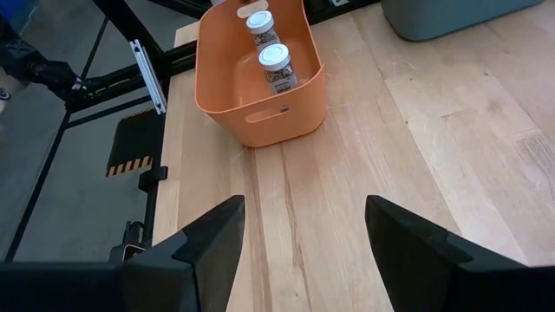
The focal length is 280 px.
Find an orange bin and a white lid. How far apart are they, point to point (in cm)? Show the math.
Orange bin: pixel (228, 47), depth ≈ 55.3 cm
White lid: pixel (258, 21), depth ≈ 44.2 cm
Offset in the image plane ≈ 6.8 cm
Depth offset = 55.3 - 44.2 = 11.1 cm
Distance = √(offset in the image plane² + depth offset²) = √(6.8² + 11.1²) = 13.0 cm
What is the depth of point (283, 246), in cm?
37.1
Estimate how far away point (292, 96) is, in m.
0.355
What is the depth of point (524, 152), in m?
0.340
